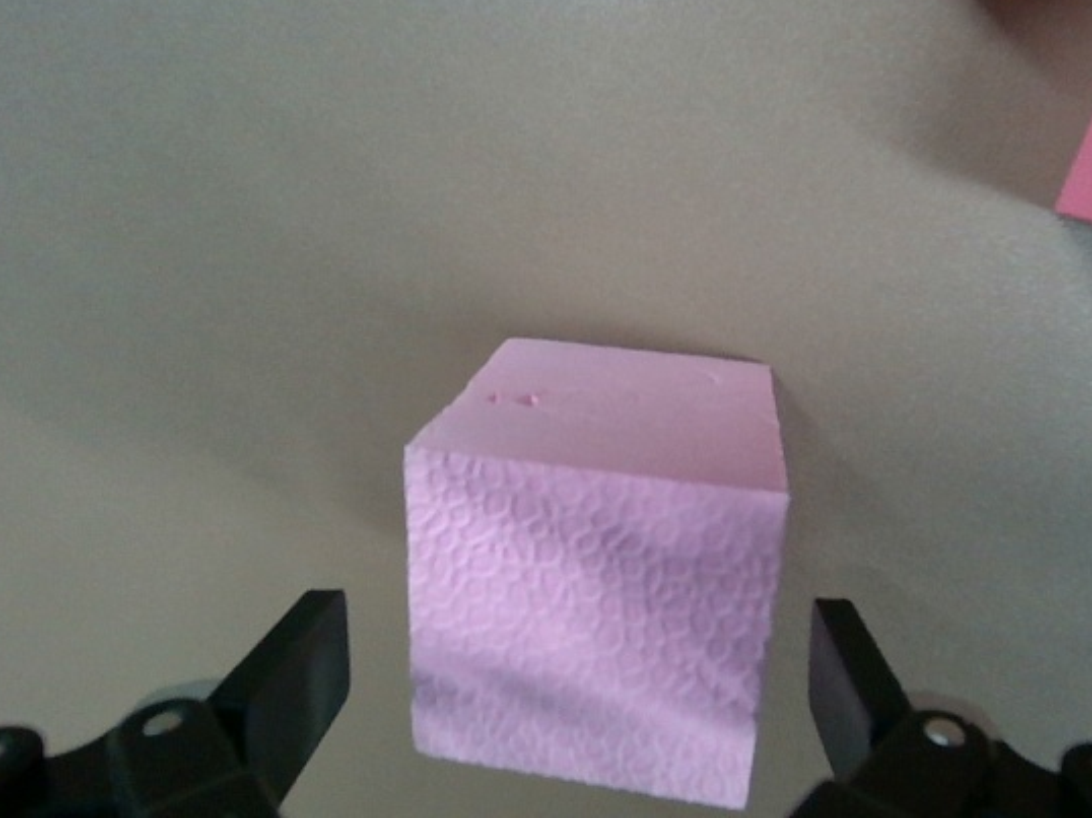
The estimate for the length of the pink block @ (597, 498) is 3.2 inches.
The estimated depth of the pink block @ (597, 498) from the camera is 4.7 inches.
For the pink block @ (597, 498), the width is 2.3 inches.
